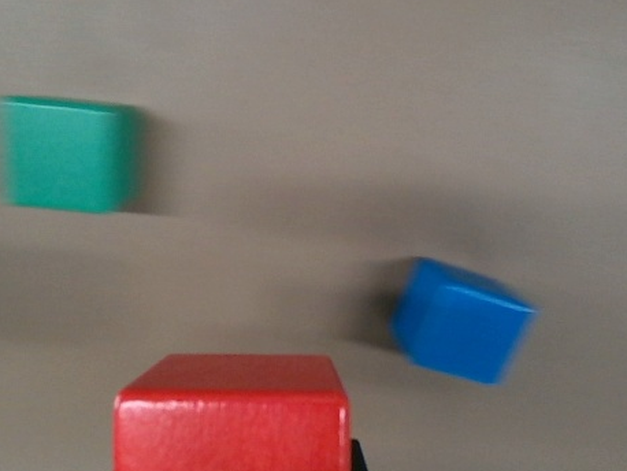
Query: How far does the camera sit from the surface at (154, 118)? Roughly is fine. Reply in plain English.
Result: The surface at (154, 118) lies at roughly 29 cm from the camera.
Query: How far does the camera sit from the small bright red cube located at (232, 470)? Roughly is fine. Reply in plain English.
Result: The small bright red cube located at (232, 470) lies at roughly 12 cm from the camera.
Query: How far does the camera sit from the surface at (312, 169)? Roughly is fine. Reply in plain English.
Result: The surface at (312, 169) lies at roughly 30 cm from the camera.
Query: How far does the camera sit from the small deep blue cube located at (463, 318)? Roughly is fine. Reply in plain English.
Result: The small deep blue cube located at (463, 318) lies at roughly 28 cm from the camera.
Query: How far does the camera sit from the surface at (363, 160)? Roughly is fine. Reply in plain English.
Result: The surface at (363, 160) lies at roughly 30 cm from the camera.
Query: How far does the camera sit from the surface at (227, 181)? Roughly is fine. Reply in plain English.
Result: The surface at (227, 181) lies at roughly 30 cm from the camera.
